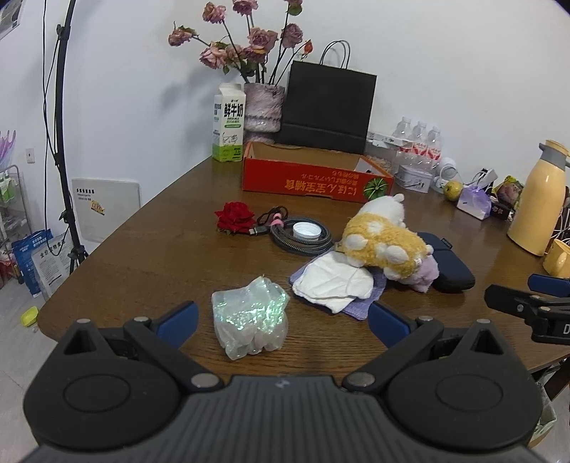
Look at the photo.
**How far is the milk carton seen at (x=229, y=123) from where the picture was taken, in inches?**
About 27.2 inches from the camera.

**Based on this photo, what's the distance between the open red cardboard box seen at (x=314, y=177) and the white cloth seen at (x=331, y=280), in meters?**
Best guess: 0.297 meters.

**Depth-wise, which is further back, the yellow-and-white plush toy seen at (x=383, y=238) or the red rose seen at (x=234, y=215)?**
The red rose is further away.

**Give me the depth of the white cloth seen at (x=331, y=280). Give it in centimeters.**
Estimated at 28.6 centimeters.

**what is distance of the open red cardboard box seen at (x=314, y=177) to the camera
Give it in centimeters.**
Its depth is about 53.1 centimeters.

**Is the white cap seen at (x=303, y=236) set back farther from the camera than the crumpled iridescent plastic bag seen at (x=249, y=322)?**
Yep.

